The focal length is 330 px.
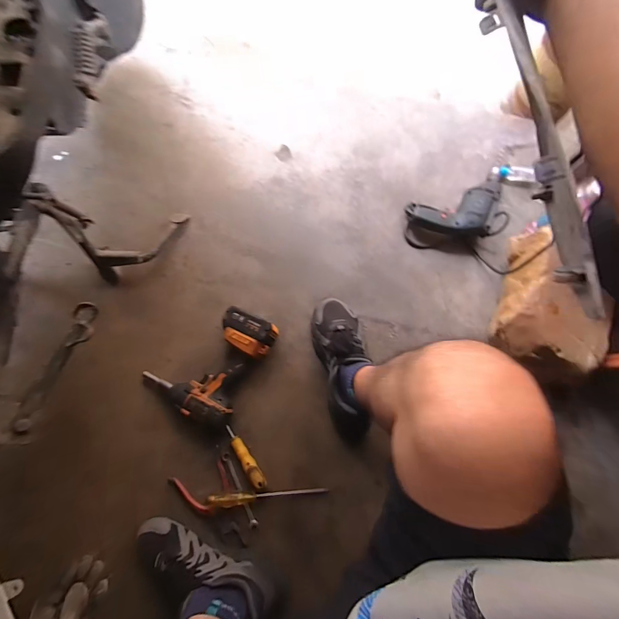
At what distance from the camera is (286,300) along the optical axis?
0.789m

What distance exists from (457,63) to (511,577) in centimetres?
131.4

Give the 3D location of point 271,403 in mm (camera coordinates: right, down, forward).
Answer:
(-84, 207, 726)

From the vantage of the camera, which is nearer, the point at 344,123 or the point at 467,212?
the point at 467,212

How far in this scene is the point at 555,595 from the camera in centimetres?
17.4

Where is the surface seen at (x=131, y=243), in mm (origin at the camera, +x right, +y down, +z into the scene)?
(-433, -159, 799)

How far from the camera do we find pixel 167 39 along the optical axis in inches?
40.14

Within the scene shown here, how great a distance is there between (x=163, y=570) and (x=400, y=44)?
4.936 feet

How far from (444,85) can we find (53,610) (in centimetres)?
151.1

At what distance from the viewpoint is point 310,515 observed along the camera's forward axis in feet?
2.192

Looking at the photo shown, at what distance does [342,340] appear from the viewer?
0.640 meters

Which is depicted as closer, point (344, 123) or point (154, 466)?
point (154, 466)

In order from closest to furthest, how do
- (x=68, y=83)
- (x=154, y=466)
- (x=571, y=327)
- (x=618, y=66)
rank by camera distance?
(x=618, y=66) < (x=68, y=83) < (x=571, y=327) < (x=154, y=466)

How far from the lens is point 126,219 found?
834mm

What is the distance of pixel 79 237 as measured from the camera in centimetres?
67.7

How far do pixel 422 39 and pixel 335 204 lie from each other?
0.692 m

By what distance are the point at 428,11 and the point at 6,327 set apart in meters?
1.369

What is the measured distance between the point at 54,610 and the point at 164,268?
0.620 m

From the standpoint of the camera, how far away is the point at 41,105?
36.4 centimetres

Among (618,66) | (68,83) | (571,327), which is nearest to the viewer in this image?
(618,66)

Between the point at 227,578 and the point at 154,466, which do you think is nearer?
the point at 227,578

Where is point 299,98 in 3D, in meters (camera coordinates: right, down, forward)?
(-0.032, -0.646, 1.004)

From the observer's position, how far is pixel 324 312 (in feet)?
2.363
